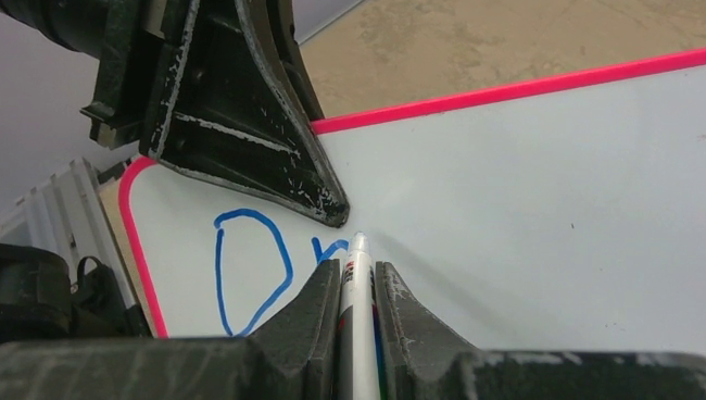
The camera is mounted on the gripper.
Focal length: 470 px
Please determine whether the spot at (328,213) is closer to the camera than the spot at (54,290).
yep
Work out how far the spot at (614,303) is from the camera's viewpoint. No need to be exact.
19cm.
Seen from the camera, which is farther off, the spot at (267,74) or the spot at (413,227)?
The spot at (413,227) is further.
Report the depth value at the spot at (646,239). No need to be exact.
About 18cm from the camera.
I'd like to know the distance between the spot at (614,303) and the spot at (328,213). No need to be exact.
The distance is about 12cm.
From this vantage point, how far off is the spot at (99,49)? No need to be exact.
About 18cm from the camera.
